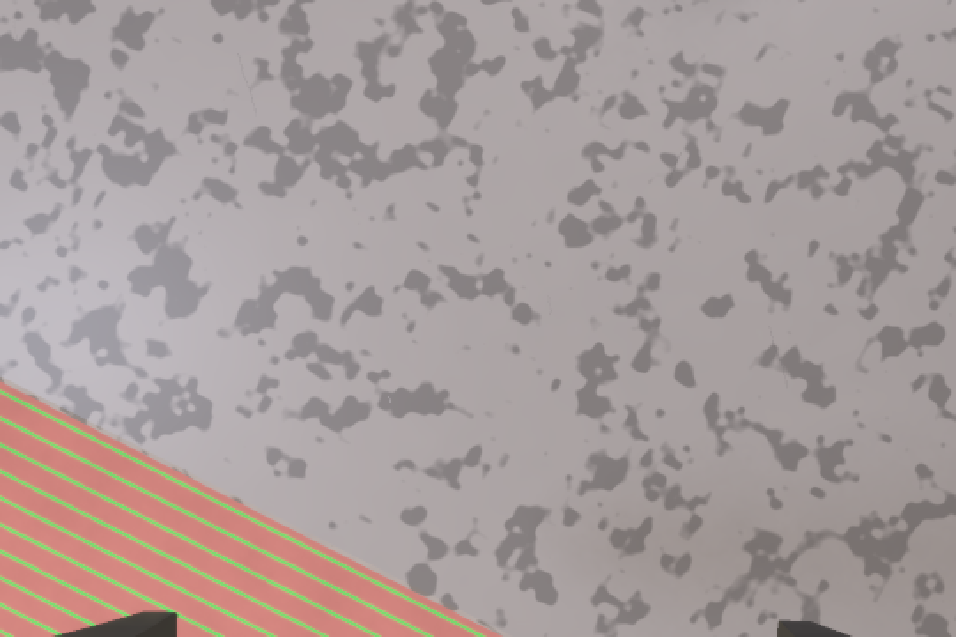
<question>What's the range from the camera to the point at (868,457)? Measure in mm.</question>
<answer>around 228 mm</answer>
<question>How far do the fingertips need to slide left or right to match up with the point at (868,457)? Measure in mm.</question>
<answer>100 mm to the right</answer>
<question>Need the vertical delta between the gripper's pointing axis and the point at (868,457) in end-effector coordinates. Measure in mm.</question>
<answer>14 mm up</answer>
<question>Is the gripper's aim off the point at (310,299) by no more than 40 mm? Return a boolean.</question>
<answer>false</answer>
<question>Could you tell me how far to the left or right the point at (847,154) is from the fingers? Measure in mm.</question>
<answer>94 mm to the right</answer>
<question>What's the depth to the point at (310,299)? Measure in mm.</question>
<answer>around 227 mm</answer>
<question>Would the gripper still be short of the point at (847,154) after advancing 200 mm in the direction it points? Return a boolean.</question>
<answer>false</answer>
